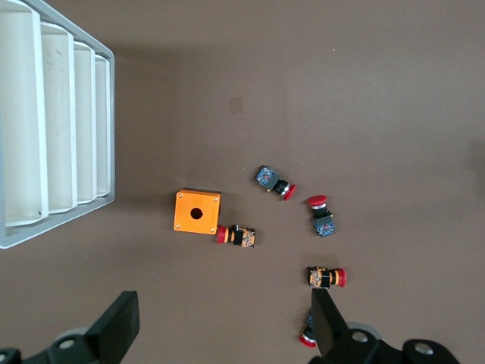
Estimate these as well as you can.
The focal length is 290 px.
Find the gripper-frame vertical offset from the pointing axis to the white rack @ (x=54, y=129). 12.0 cm up
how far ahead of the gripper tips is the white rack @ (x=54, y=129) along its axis approximately 26.2 cm
